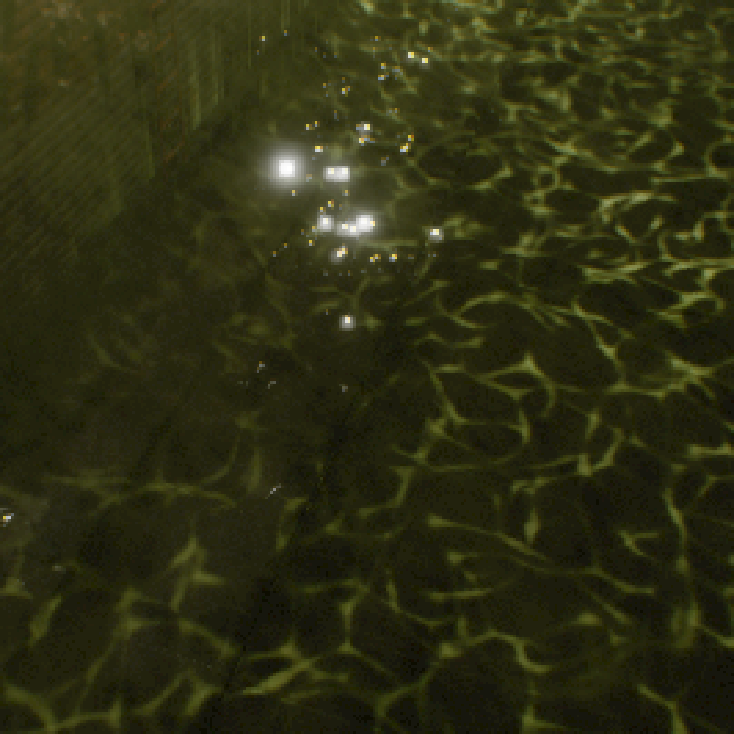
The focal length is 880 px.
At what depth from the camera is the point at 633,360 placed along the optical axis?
327 inches

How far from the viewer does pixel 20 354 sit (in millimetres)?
6249

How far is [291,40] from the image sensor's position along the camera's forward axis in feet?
35.7

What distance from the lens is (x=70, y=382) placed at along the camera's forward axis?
21.4 ft

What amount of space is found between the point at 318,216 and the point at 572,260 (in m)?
2.63

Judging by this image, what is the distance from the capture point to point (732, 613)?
6297mm

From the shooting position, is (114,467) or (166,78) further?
(166,78)

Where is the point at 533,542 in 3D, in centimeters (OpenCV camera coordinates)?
(123, 135, 667)

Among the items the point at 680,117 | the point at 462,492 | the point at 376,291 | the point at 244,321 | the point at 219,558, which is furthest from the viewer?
the point at 680,117

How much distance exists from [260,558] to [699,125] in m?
8.81

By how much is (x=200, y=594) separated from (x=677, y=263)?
20.9 feet

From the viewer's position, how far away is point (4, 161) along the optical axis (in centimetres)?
601

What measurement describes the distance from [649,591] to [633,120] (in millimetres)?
7477

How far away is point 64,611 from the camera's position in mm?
5308

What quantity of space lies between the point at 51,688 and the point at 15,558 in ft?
3.04

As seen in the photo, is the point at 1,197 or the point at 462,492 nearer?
the point at 1,197

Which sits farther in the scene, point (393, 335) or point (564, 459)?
point (393, 335)

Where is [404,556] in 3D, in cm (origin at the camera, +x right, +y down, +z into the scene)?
(26, 141, 638)

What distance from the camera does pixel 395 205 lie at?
9735mm

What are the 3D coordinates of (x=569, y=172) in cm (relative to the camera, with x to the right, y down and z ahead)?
(230, -217, 1112)

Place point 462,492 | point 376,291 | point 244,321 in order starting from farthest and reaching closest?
point 376,291 > point 244,321 > point 462,492

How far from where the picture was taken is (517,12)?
46.7ft

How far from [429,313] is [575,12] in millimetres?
8324
